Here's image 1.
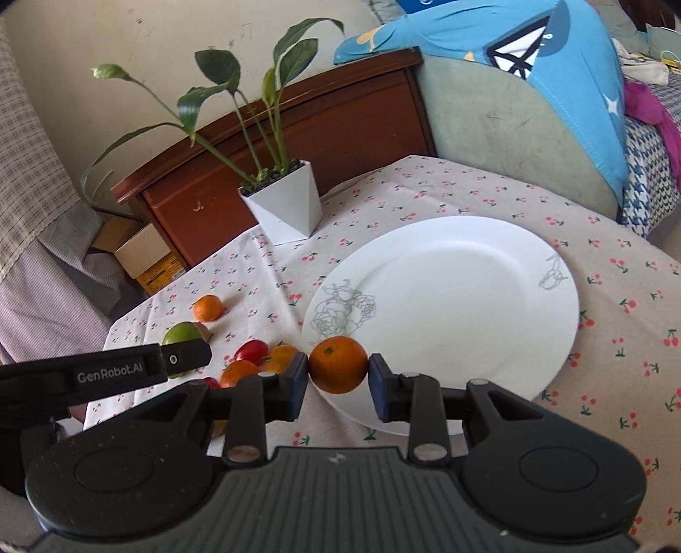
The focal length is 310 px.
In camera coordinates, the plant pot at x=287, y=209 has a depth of 36.6 cm.
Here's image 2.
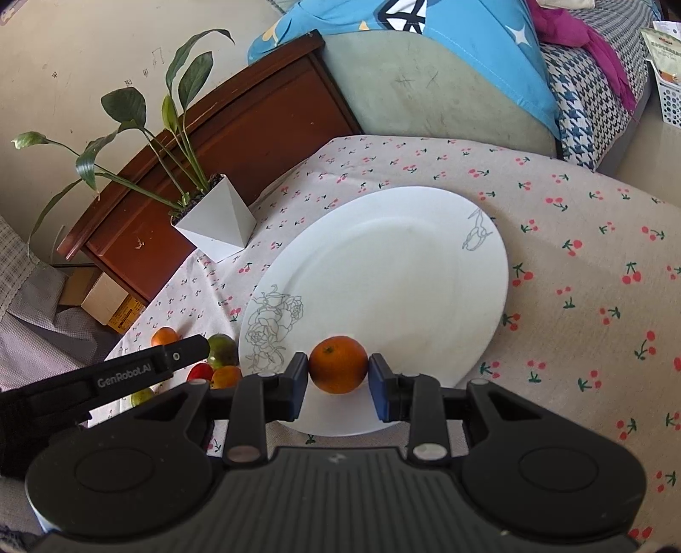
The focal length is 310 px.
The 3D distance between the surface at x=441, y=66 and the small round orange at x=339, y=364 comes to 31.8 cm.
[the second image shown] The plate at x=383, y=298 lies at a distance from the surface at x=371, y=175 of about 17.5 cm.
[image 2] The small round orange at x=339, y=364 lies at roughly 13.4 cm from the camera.
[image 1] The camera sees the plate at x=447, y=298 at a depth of 22.7 cm.
